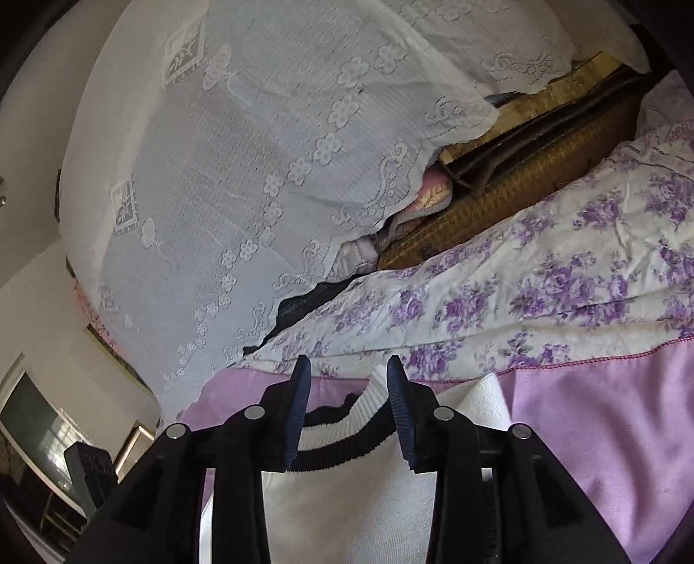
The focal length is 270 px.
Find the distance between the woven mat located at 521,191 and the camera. Around 30.0 centimeters.
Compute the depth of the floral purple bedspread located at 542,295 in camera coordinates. 16.1 centimeters.
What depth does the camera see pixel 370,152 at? About 33.8 centimeters from the camera.
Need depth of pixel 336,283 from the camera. I'd estimate 53.1 centimeters.
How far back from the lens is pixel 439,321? Pixel 439,321 sits about 23.7 centimeters away.
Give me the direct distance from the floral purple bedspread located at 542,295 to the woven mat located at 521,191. Somewhere around 22.6 centimeters.
